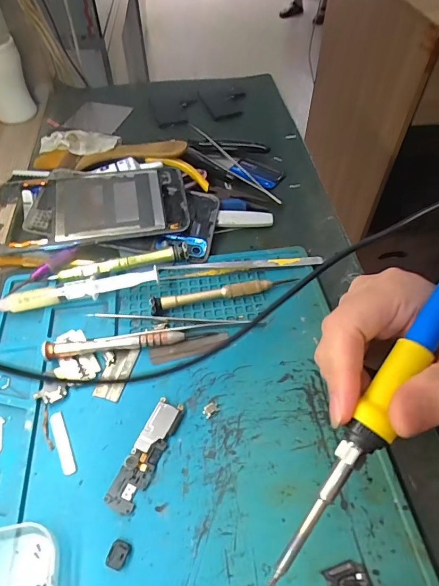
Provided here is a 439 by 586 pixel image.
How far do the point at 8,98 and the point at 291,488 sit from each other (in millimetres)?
507

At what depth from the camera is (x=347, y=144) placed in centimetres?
116.8

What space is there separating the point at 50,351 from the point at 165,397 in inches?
3.34

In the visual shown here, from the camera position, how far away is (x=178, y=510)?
21.0 centimetres

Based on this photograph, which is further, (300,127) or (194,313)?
(300,127)

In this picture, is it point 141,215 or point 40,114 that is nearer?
point 141,215

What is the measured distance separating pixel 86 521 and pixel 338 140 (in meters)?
1.18

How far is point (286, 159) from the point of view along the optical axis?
40.4 centimetres

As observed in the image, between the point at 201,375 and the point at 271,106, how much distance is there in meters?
0.36

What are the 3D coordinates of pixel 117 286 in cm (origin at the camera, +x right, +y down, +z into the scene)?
(-7.8, -0.5, 29.2)

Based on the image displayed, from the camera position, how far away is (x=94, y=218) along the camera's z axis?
1.069 feet

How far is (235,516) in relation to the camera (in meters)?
0.21

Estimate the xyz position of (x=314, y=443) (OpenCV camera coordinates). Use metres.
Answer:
(0.057, 0.090, 0.230)

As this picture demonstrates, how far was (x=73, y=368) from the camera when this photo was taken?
0.853 feet

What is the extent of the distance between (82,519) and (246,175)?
31.3cm

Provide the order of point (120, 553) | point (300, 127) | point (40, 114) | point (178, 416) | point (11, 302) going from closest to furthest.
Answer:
point (120, 553)
point (178, 416)
point (11, 302)
point (40, 114)
point (300, 127)

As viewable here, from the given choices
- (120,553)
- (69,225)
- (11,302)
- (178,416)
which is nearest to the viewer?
(120,553)

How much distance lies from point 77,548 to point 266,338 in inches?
6.53

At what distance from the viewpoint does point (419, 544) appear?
198mm

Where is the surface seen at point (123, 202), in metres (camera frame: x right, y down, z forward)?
(-0.083, -0.078, 0.332)

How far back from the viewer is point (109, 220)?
0.33 metres

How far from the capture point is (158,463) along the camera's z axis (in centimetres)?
22.4

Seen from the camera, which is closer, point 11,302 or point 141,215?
point 11,302
